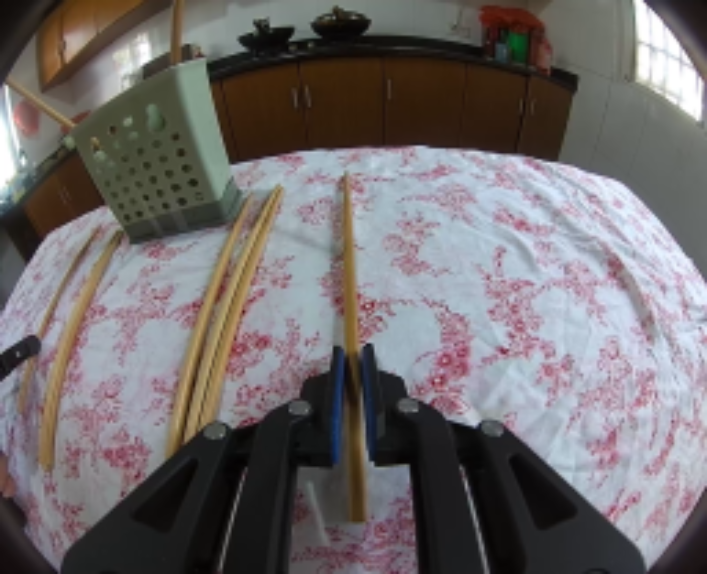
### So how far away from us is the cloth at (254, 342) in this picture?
It's roughly 13.8 cm from the lens.

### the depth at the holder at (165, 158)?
I'd say 15.5 cm.

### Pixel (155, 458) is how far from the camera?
About 9.1 cm from the camera.

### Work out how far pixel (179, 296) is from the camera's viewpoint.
Pixel (179, 296) sits about 16.1 cm away.

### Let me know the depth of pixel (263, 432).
6.3 cm or so.

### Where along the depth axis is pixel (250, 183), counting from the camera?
Approximately 25.9 cm.

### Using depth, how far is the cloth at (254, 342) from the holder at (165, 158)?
~15.7 cm

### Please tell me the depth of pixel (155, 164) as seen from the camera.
Approximately 15.6 cm.

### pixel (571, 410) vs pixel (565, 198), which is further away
Pixel (565, 198), it's more distant.

